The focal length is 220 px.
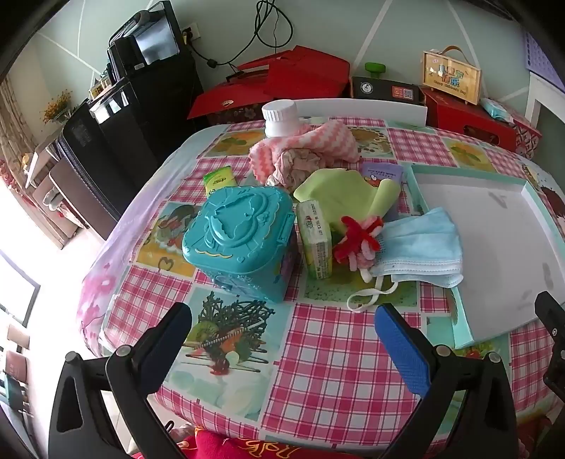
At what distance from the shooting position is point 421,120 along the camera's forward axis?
381 millimetres

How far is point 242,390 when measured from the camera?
0.489 ft

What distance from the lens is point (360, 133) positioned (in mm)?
355

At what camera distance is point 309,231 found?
165mm

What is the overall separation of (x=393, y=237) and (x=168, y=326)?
0.585 ft

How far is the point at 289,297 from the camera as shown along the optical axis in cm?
20.1

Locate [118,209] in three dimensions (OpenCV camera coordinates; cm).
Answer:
(-52.3, -10.6, 54.6)

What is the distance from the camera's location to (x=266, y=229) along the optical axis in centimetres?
14.5

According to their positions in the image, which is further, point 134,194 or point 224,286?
point 134,194

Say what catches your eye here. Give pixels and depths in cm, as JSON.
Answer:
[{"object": "white bottle", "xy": [280, 117], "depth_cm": 25.9}, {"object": "teal plastic case", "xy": [240, 237], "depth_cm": 14.3}, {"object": "green tissue pack", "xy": [314, 240], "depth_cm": 16.0}, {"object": "pink zigzag towel", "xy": [315, 139], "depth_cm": 24.4}, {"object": "green cloth", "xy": [339, 194], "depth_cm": 22.4}, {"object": "blue face mask", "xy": [423, 247], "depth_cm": 15.2}]

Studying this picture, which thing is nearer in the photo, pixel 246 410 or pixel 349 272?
pixel 246 410

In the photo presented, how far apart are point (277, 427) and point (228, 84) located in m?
0.849

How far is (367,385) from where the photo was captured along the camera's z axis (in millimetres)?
134

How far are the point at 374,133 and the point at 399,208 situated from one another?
20.4 centimetres

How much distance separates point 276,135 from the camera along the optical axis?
283 mm

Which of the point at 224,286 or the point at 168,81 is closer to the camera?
the point at 224,286

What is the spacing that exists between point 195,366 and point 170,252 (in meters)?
0.153

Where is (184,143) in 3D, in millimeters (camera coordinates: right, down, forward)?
(-250, -255, 477)
